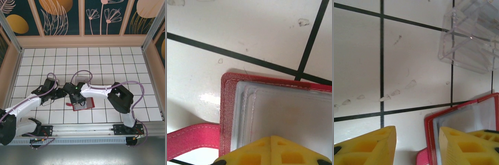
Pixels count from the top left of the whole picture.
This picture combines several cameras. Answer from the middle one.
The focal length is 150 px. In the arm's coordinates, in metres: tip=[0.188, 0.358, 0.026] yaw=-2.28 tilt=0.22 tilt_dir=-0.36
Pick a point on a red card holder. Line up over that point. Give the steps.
Red card holder: pixel (226, 111)
Going straight down, the gripper lands at: (271, 138)
Gap right in the image ≈ -0.032 m
Gap up in the image ≈ 0.016 m
Image right, in the arm's axes = (cos(yaw), sin(yaw)) = (cos(-2.28), sin(-2.28)) = (-0.651, -0.759)
Image up, in the arm's axes = (-sin(yaw), cos(yaw)) = (0.759, -0.651)
Move = gap right × image right + gap up × image up = -0.032 × (-0.651, -0.759) + 0.016 × (0.759, -0.651) = (0.033, 0.014) m
Goal = tip + move = (0.188, 0.358) + (0.033, 0.014) = (0.221, 0.372) m
Length of the move = √(0.033² + 0.014²) = 0.036 m
Lined up before the move (within 0.02 m)? 0.036 ≥ 0.02, so no
